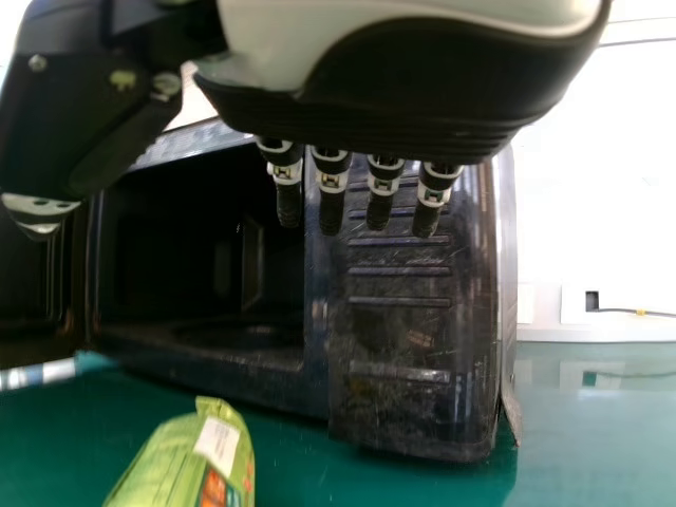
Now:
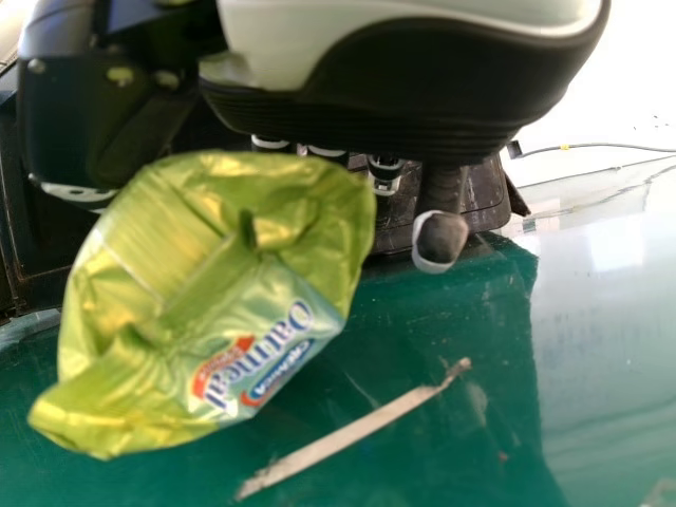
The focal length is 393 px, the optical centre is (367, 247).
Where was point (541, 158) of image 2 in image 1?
[617, 319]
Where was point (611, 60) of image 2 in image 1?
out of view
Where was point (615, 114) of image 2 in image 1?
out of view
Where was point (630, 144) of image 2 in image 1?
out of view
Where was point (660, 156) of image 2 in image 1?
out of view
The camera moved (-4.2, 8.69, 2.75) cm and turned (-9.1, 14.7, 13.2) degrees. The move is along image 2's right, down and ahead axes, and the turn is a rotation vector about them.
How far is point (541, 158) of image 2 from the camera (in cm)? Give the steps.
Same point in image 1: (617, 319)
Lens distortion: too large to triangulate
Estimated depth: about 60.9 cm
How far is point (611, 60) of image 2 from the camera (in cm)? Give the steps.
Same point in image 1: out of view, so can't triangulate
Estimated depth: about 59.4 cm
